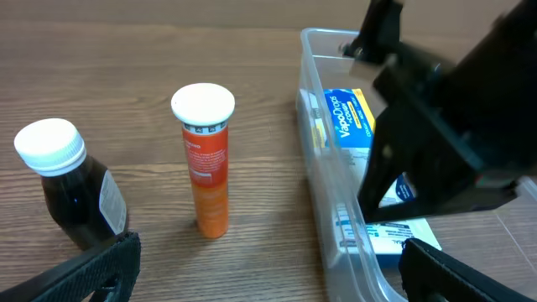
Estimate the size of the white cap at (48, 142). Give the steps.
True size ≈ 3.3 cm
Edge pixels: (35, 122), (67, 171)
Size in pixels = √((67 − 35)² + (171 − 122)²) = 59 px
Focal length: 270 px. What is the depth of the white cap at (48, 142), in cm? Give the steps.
Depth = focal length × true size / size in pixels = 270 × 3.3 / 59 = 15.1 cm
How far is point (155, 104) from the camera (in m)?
0.360
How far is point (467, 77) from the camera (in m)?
0.121
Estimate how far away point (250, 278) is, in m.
0.218
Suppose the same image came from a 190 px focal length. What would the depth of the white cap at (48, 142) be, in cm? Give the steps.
Depth = focal length × true size / size in pixels = 190 × 3.3 / 59 = 10.6 cm
